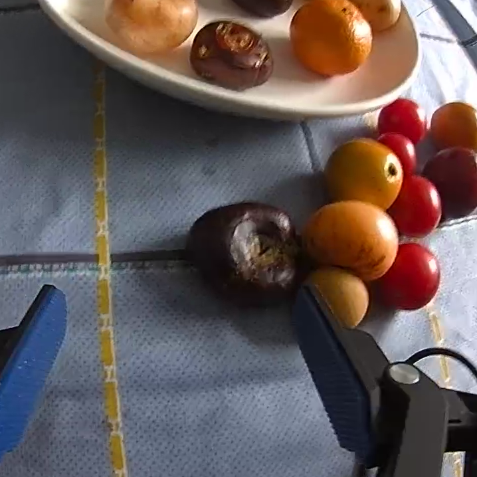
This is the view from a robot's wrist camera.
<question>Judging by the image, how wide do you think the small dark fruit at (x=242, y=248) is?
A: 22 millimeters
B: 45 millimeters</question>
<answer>B: 45 millimeters</answer>
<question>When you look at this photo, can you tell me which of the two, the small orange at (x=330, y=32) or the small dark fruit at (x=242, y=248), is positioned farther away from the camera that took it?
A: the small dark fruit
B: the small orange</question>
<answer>B: the small orange</answer>
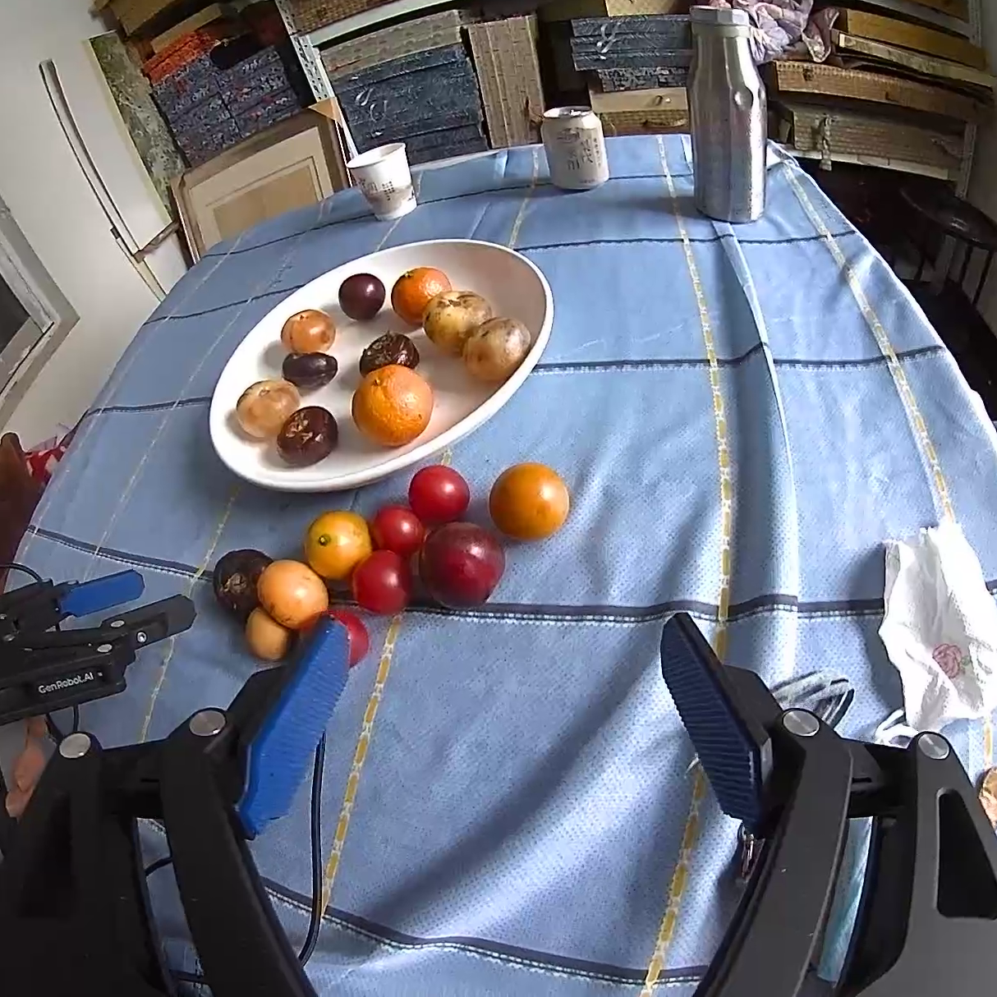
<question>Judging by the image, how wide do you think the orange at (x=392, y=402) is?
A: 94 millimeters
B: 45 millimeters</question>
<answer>B: 45 millimeters</answer>
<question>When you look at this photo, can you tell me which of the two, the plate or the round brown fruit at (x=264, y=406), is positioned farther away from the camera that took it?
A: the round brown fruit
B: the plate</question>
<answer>B: the plate</answer>
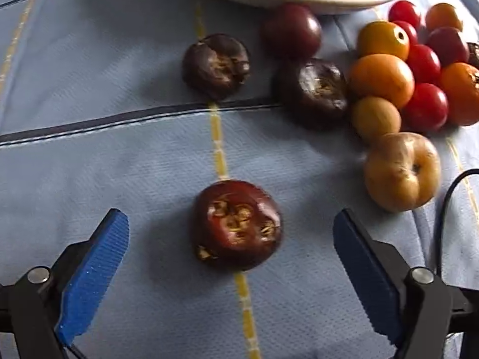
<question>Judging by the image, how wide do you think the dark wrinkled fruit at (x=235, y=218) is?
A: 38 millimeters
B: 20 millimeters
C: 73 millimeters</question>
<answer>A: 38 millimeters</answer>
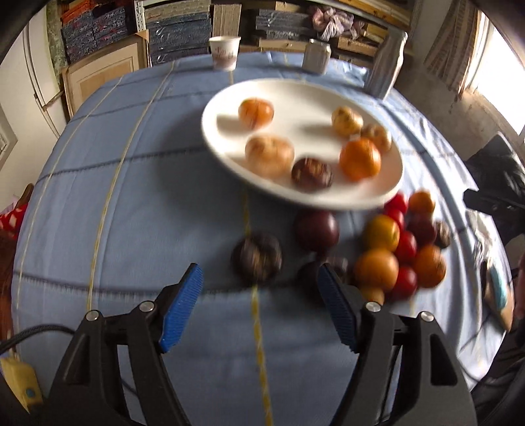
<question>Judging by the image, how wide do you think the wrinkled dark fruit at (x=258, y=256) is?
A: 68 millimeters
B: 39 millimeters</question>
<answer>B: 39 millimeters</answer>
